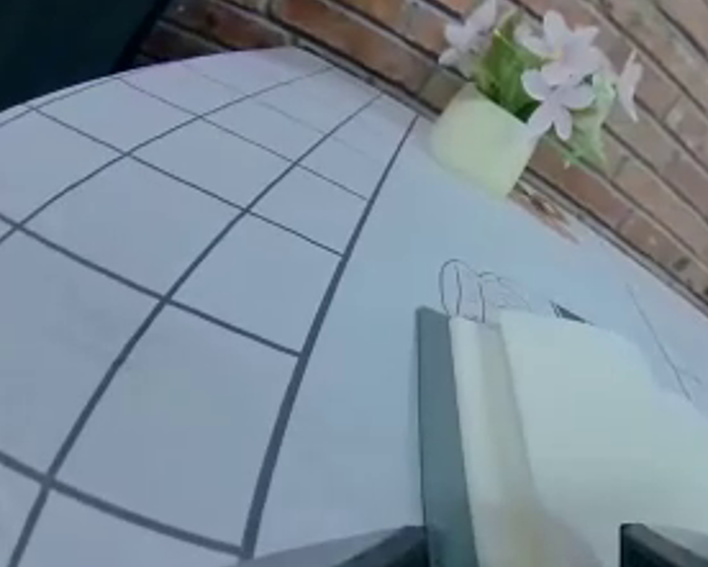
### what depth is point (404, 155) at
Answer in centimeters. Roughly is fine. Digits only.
35

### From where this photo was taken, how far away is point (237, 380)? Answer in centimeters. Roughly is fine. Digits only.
12

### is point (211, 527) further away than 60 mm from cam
yes

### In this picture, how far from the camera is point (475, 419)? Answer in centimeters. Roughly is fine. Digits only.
14

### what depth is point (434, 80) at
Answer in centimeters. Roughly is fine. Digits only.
50

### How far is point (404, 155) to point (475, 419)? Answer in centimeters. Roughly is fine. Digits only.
27

